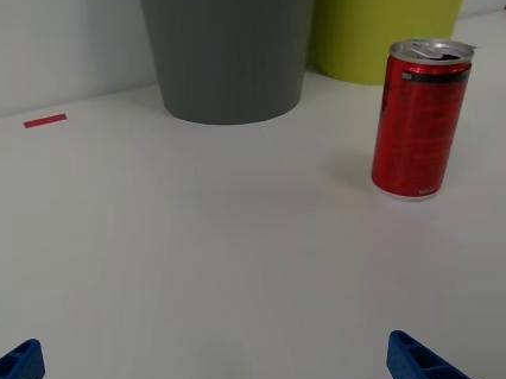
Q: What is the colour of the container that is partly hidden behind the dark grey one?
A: The container is yellow-green.
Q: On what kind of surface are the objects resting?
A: A smooth, whitish surface.
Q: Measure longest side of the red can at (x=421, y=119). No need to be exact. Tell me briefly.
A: Estimated 11 cm.
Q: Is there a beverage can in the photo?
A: Yes, there is.
